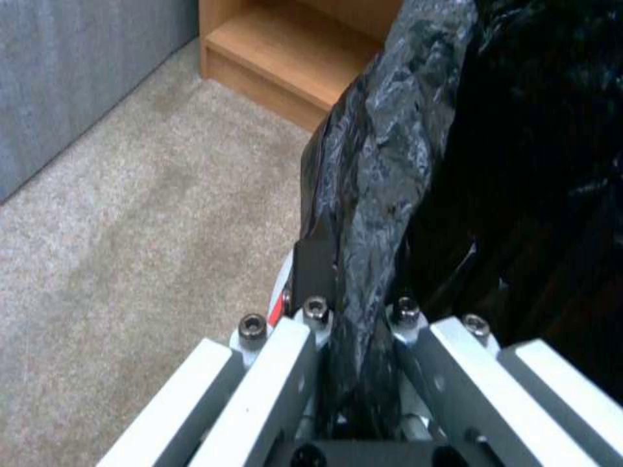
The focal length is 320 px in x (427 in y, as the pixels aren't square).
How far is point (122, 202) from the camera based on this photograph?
1.465ft

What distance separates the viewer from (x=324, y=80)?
23.88 inches

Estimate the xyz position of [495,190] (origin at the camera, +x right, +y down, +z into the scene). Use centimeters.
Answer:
(11.8, -2.0, 20.0)

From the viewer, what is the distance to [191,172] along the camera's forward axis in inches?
19.80

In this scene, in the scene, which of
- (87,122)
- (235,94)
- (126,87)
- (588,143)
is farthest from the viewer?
(235,94)

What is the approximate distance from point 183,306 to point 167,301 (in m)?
0.02

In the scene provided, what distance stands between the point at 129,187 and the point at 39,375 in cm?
21.5

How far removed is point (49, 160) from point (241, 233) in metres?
0.28

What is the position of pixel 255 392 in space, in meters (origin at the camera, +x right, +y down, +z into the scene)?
(-0.012, 0.027, 0.071)

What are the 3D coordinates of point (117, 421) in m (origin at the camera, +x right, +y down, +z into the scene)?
(-0.194, 0.143, 0.314)

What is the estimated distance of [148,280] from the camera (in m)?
0.40

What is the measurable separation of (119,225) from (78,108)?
15.6 cm

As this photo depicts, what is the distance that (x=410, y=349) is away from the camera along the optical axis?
96 mm

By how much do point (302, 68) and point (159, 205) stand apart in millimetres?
327

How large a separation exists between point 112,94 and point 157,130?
79mm

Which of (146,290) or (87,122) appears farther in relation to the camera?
(87,122)

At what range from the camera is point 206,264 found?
0.43 m

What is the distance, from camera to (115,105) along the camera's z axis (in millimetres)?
531

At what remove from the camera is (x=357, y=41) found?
71.2 centimetres

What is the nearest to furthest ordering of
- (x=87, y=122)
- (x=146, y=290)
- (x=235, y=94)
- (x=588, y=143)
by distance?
(x=588, y=143), (x=146, y=290), (x=87, y=122), (x=235, y=94)

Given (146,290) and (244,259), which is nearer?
(146,290)

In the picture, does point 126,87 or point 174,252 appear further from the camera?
point 126,87

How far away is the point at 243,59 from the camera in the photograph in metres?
0.59
